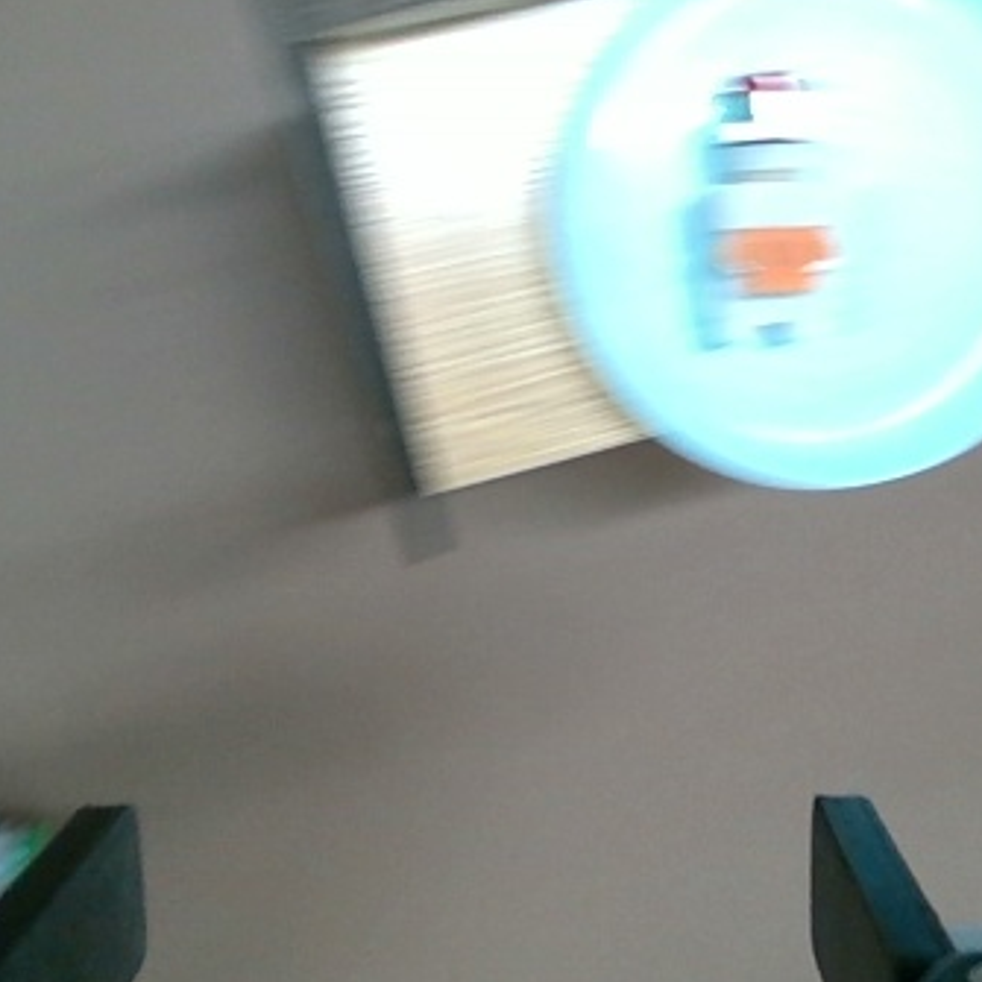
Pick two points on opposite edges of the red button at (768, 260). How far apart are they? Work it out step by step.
Actual size ≈ 3.2 cm
Edge pixels: (725, 260), (822, 260)
Size in the image = 822 - 725 = 97 px
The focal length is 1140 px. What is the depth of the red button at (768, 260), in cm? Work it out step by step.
Depth = focal length · actual size / size in the image = 1140 · 3.2 / 97 = 37.6 cm
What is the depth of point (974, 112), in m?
0.38
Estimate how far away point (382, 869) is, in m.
0.55
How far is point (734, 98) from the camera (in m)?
0.36
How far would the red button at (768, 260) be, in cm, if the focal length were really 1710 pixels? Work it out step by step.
Depth = focal length · actual size / size in the image = 1710 · 3.2 / 97 = 56.4 cm
